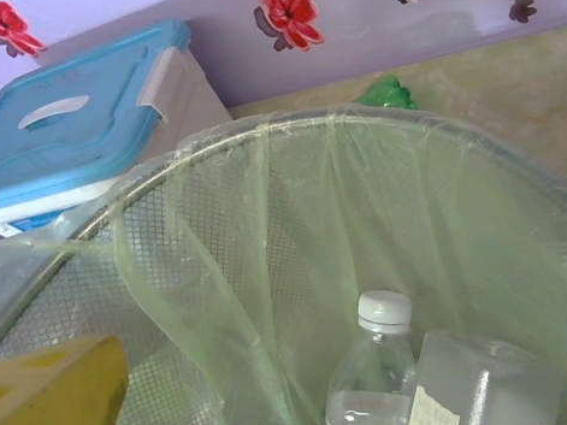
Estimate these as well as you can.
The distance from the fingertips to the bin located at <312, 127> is 0.117 metres.
